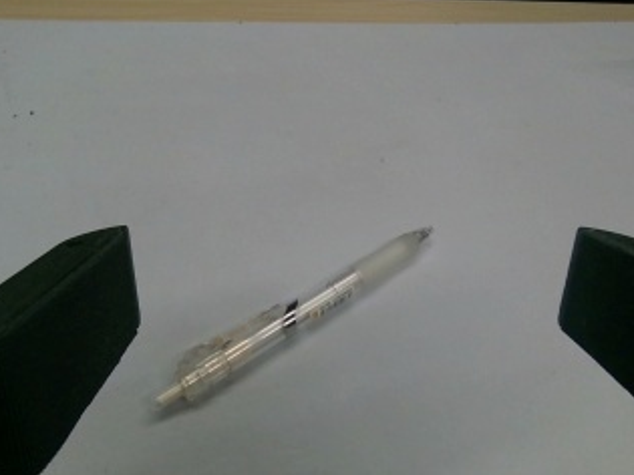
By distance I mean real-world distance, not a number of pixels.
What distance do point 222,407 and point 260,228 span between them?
87 millimetres

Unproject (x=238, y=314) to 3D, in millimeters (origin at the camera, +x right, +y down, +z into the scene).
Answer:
(-33, 32, 183)

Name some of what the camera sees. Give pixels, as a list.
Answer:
- clear plastic pen (296,317)

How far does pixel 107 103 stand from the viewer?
256 mm

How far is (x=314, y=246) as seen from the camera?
0.21m

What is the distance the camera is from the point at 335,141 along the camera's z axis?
0.869 ft

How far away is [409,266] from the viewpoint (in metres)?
0.21

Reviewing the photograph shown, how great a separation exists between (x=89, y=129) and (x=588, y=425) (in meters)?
0.28

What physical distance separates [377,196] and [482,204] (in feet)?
0.20

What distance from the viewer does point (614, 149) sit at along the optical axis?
308 mm

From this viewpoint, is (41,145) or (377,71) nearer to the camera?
(41,145)

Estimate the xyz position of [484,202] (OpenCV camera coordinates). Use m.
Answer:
(0.096, -0.020, 0.251)

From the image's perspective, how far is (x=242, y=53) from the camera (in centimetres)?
31.2

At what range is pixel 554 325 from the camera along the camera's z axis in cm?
20.5

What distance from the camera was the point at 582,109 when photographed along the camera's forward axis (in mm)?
337

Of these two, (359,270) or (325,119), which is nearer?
(359,270)

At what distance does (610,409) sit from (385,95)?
0.23m

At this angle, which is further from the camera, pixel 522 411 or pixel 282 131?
pixel 282 131
